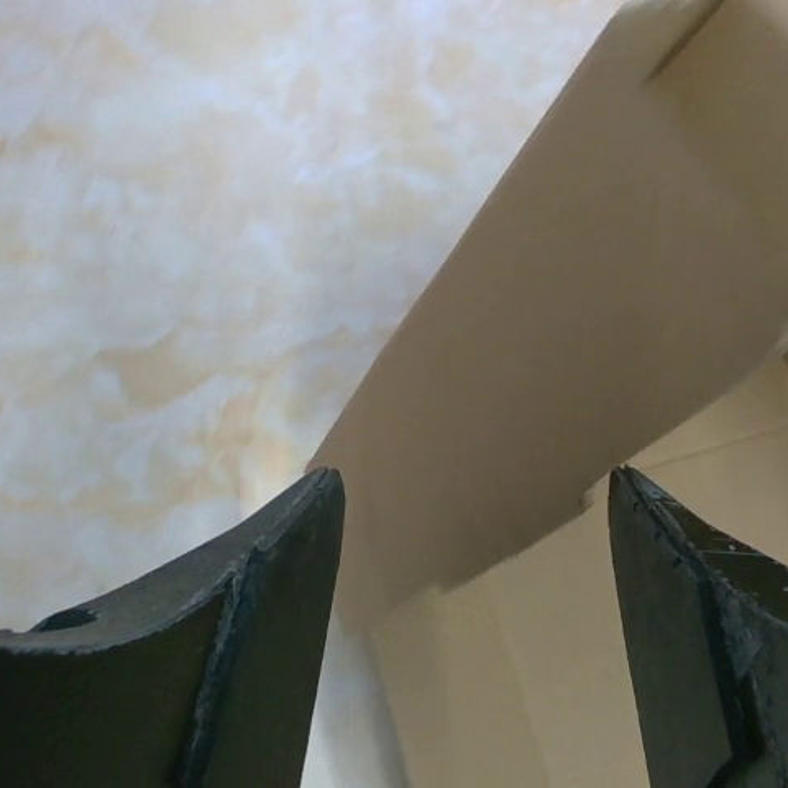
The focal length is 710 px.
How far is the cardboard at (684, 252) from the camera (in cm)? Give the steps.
Physical size ≈ 7.6 cm
Edges: (589, 52), (743, 377)
Size in pixels = √((743 − 589)² + (377 − 52)²) = 360 px
Depth = focal length × physical size / size in pixels = 710 × 7.6 / 360 = 15.0 cm
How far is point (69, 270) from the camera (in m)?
0.27
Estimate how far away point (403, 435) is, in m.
0.21
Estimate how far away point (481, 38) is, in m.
0.42
